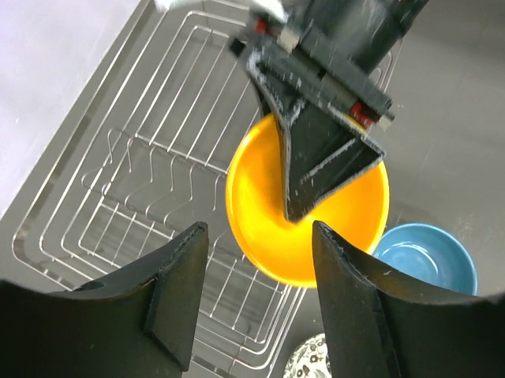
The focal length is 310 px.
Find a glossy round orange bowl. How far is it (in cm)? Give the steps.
Location: (276, 244)
Endpoints: (228, 178), (378, 242)
Size in the image = √((378 − 228)² + (242 − 178)²) = 163 px
Actual size ≈ 11.2 cm
Distance = focal length × actual size / size in the image = 310 × 11.2 / 163 = 21.3 cm
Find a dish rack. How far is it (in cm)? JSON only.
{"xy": [139, 171], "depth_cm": 44.6}
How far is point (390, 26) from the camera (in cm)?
16.1
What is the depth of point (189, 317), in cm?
11.3
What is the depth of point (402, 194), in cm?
39.8
